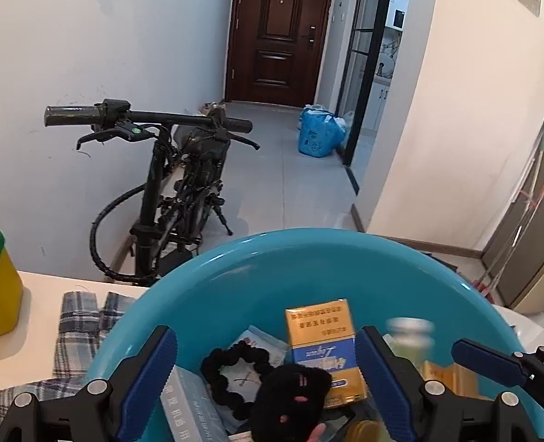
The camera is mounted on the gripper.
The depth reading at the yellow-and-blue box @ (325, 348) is 0.21 metres.
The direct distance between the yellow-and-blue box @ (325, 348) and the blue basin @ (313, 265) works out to 0.07 metres.
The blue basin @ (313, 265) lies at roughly 0.24 metres from the camera.
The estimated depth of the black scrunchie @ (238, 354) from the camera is 0.20 metres.
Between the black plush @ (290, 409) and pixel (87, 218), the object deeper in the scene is pixel (87, 218).
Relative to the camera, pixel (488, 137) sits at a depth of 1.12 metres.
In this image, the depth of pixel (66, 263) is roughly 0.76 metres.
